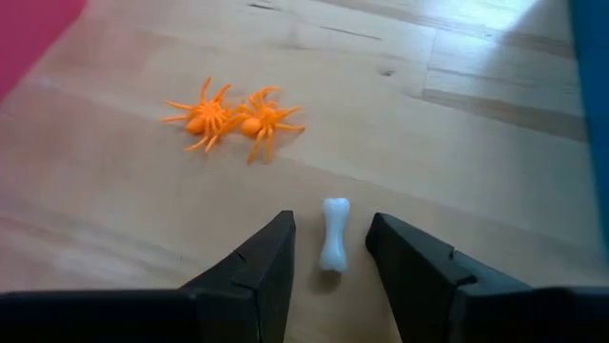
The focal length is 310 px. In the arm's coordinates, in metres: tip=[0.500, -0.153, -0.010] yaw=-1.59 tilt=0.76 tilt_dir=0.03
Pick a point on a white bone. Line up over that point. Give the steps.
White bone: pixel (333, 257)
Spot straight below the gripper: (340, 224)
Offset right in the image ≈ -0.003 m
Offset up in the image ≈ -0.013 m
Image right, in the arm's axes = (cos(yaw), sin(yaw)) = (cos(-1.59), sin(-1.59)) = (-0.019, -1.000)
Image up, in the arm's axes = (-sin(yaw), cos(yaw)) = (1.000, -0.019)
Move = offset right * image right + offset up * image up = -0.003 * (-0.019, -1.000) + (-0.013) * (1.000, -0.019) = (-0.013, 0.003) m
Goal = tip + move = (0.500, -0.153) + (-0.013, 0.003) = (0.487, -0.150) m
Distance to move = sqrt((-0.013)^2 + 0.003^2) = 0.013 m
Lined up already (within 0.02 m)? 0.013 < 0.02, so yes
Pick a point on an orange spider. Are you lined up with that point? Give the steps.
Orange spider: pixel (206, 117)
Spot straight below the gripper: (340, 224)
Offset right in the image ≈ -0.050 m
Offset up in the image ≈ 0.038 m
Image right, in the arm's axes = (cos(yaw), sin(yaw)) = (cos(-1.59), sin(-1.59)) = (-0.019, -1.000)
Image up, in the arm's axes = (-sin(yaw), cos(yaw)) = (1.000, -0.019)
Move = offset right * image right + offset up * image up = -0.050 * (-0.019, -1.000) + 0.038 * (1.000, -0.019) = (0.039, 0.049) m
Goal = tip + move = (0.500, -0.153) + (0.039, 0.049) = (0.539, -0.104) m
Distance to move = sqrt(0.039^2 + 0.049^2) = 0.063 m
Lined up (within 0.02 m)? 0.063 >= 0.02, so no
